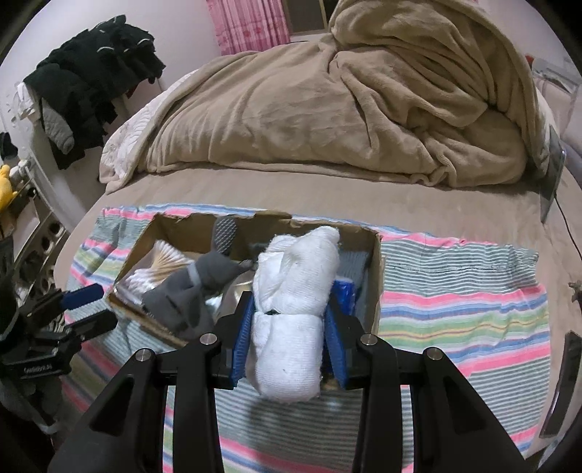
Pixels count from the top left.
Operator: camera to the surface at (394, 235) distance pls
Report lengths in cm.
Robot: Somewhere near 24.3 centimetres.
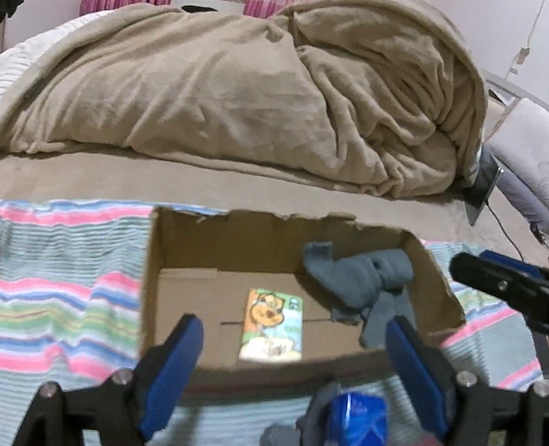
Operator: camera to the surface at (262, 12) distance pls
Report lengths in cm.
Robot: Somewhere near 206.0 centimetres.
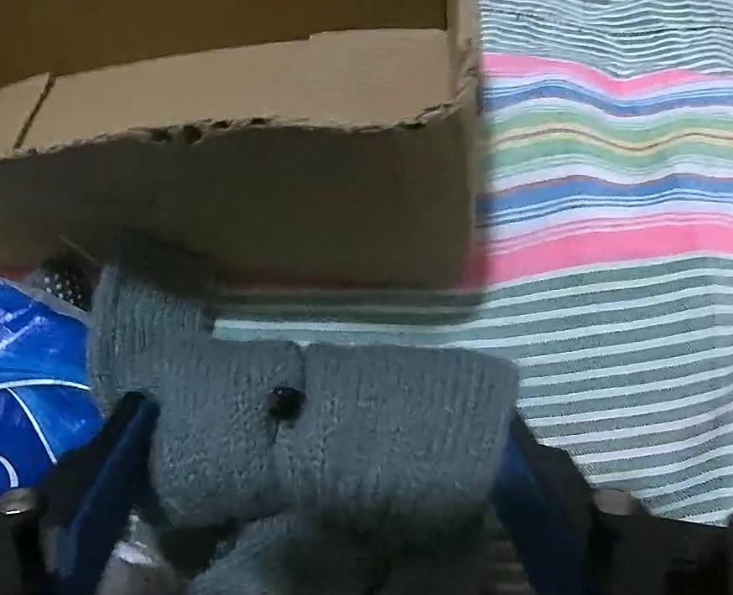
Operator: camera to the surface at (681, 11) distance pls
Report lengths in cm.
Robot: Somewhere near 18.1 centimetres.
